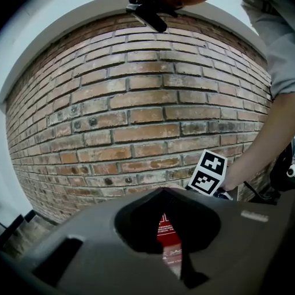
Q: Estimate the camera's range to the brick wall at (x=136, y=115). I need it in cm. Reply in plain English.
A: I'd estimate 28.4 centimeters.
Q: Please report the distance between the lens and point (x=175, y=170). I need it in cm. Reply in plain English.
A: The depth is 32.6 centimeters.
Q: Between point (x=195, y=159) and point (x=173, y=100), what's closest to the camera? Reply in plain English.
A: Point (x=173, y=100), it seems.
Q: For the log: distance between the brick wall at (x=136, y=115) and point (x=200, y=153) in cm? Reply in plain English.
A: The distance is about 28.4 centimeters.
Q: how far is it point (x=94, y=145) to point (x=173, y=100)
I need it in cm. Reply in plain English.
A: Best guess: 32.8 centimeters.
